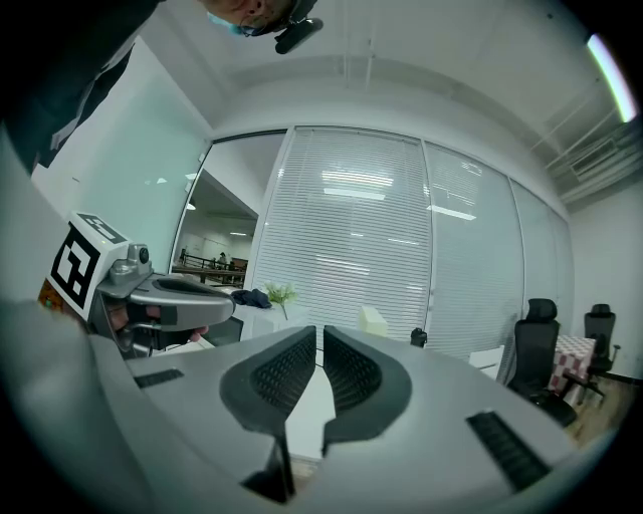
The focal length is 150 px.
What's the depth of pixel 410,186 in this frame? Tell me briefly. 0.914 m from the camera.
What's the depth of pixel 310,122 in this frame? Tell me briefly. 1.056 m from the camera.
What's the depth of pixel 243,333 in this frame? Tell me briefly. 0.442 m from the camera.
